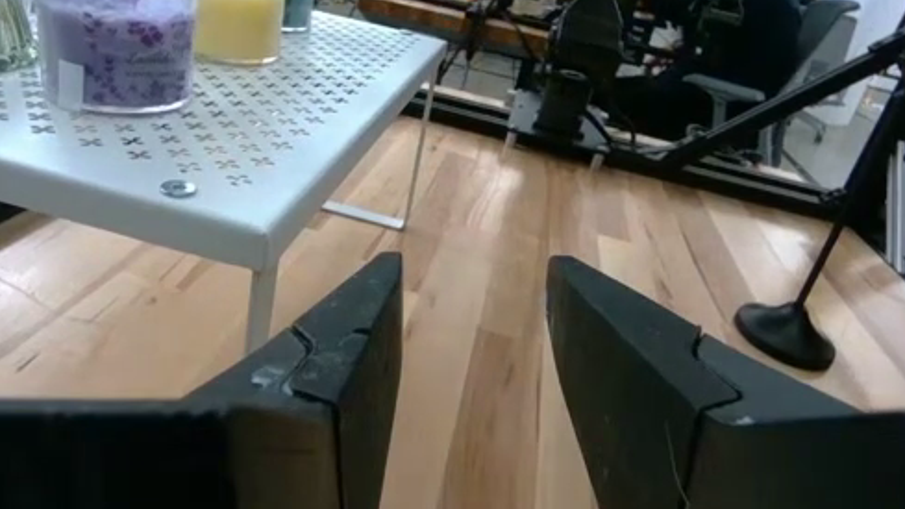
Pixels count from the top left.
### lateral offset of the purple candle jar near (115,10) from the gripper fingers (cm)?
11.9 cm left

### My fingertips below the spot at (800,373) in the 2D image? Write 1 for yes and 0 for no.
0

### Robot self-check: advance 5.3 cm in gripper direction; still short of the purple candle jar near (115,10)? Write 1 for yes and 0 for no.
1

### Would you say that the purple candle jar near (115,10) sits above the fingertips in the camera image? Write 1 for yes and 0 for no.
1

